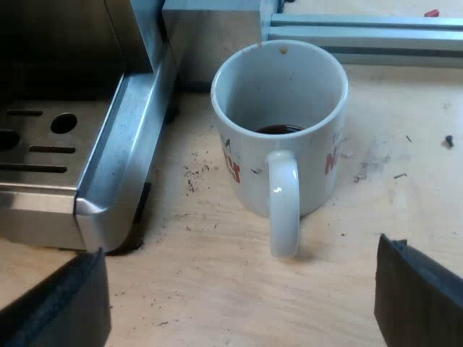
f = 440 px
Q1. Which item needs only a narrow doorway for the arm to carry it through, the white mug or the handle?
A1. the handle

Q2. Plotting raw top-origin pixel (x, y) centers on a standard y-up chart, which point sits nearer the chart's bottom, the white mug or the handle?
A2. the white mug

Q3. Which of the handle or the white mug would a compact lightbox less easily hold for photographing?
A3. the white mug

